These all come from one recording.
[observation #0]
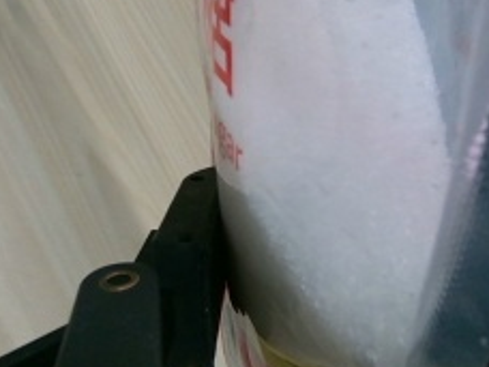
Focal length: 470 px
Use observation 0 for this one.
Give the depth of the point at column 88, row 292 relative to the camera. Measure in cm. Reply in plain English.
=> The point at column 88, row 292 appears at a camera distance of 6.8 centimetres.
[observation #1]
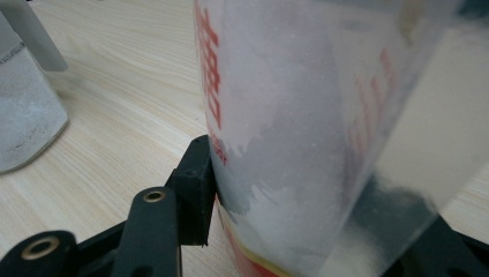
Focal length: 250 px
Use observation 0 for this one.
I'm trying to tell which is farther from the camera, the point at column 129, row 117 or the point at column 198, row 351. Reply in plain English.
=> Of the point at column 129, row 117 and the point at column 198, row 351, the one farther from the camera is the point at column 129, row 117.
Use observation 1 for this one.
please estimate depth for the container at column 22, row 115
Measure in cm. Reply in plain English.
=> The depth of the container at column 22, row 115 is 17.4 centimetres.
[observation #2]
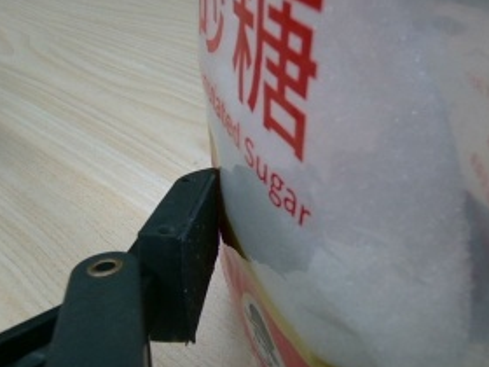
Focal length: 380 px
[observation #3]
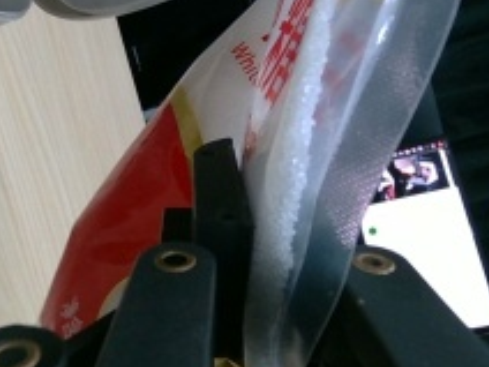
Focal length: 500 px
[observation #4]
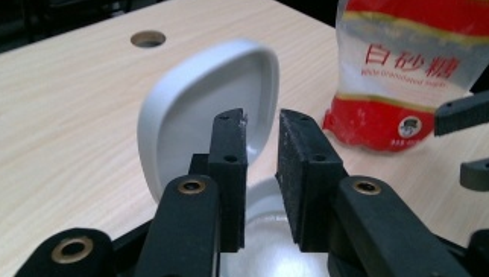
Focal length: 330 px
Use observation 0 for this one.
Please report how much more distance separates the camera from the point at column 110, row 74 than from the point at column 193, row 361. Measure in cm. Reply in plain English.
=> The range offset of the point at column 110, row 74 beyond the point at column 193, row 361 is 23.6 centimetres.
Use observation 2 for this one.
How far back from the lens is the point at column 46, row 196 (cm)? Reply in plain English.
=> The distance between the camera and the point at column 46, row 196 comes out to 18.9 centimetres.
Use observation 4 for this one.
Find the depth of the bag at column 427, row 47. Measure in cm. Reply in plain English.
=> The depth of the bag at column 427, row 47 is 26.2 centimetres.
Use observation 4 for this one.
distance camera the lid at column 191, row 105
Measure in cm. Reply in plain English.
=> The depth of the lid at column 191, row 105 is 13.2 centimetres.
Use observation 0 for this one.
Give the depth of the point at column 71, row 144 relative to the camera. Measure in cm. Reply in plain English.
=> As far as I can tell, the point at column 71, row 144 is 26.5 centimetres from the camera.
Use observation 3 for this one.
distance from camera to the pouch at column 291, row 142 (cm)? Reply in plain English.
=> The pouch at column 291, row 142 has a depth from the camera of 7.3 centimetres.
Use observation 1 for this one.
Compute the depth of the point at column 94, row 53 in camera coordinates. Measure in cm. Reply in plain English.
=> The range from the camera to the point at column 94, row 53 is 30.6 centimetres.
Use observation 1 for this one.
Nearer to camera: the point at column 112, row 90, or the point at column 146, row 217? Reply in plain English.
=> The point at column 112, row 90 and the point at column 146, row 217 differ in depth, and the closer of them is the point at column 146, row 217.
